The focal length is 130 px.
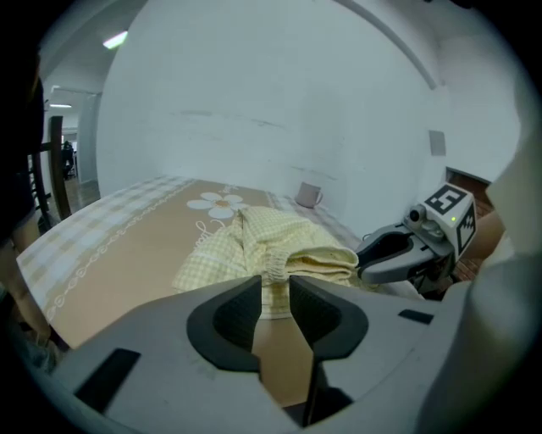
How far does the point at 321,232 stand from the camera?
20.0 centimetres

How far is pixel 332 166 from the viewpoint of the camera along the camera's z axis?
22.43 inches

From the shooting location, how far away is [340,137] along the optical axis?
513mm

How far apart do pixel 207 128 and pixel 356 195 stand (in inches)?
32.42

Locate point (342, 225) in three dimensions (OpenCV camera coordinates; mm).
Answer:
(241, 36, 413)

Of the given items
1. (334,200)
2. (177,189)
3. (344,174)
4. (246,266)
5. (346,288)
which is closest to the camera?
(346,288)

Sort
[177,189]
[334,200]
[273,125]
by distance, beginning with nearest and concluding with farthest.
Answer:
1. [177,189]
2. [273,125]
3. [334,200]

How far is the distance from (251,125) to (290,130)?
0.163m

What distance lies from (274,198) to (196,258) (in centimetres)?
41.3

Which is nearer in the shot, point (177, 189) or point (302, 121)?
point (177, 189)

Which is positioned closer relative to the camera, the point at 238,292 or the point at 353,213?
the point at 238,292

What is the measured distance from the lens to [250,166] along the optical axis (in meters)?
0.521

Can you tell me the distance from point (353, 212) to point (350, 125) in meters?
0.488

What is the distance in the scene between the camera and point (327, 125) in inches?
19.04

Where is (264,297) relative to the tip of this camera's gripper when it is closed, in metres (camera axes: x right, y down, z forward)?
(-0.017, 0.034, 0.012)

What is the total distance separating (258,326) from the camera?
0.100 metres

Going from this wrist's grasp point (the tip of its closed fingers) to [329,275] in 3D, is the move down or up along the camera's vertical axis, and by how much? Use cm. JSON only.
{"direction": "down", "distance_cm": 2.7}

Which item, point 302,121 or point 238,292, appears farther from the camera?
point 302,121

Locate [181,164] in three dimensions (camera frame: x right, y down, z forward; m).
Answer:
(-0.402, -0.223, 0.467)

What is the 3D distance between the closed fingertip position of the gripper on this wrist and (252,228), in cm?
7.7

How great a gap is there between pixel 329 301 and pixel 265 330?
8.0 cm

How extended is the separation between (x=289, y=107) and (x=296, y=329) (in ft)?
2.157

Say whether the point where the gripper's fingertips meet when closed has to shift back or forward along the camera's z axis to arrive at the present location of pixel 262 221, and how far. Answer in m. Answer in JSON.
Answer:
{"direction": "forward", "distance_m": 0.071}

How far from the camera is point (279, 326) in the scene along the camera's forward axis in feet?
0.339

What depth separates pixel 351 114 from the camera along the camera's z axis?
1.521ft

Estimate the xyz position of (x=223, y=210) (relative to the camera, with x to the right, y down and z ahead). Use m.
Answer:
(-0.126, -0.013, 0.307)

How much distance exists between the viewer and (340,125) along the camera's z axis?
1.594 feet
